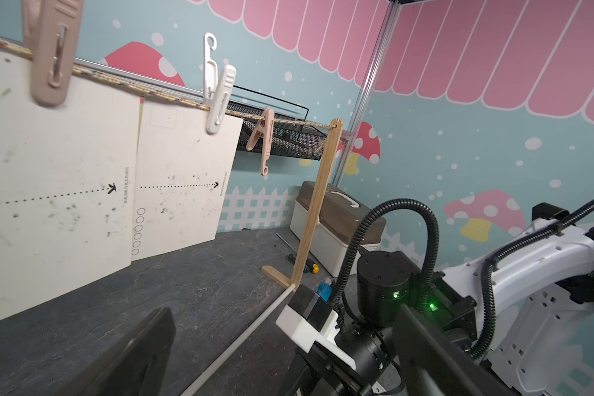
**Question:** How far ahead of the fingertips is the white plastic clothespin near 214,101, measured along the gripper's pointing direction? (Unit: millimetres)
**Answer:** 169 millimetres

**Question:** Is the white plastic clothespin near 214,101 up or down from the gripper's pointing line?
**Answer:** Up

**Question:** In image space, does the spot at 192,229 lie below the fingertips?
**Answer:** Nope

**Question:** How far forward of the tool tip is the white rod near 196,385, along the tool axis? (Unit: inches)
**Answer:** 6.0 inches

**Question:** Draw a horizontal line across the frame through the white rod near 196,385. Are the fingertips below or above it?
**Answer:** Above

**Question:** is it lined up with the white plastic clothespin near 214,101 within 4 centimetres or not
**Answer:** Nope

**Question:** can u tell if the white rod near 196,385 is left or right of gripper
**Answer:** Left

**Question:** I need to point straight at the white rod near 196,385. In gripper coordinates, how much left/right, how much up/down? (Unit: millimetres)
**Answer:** Left 146 millimetres, down 370 millimetres

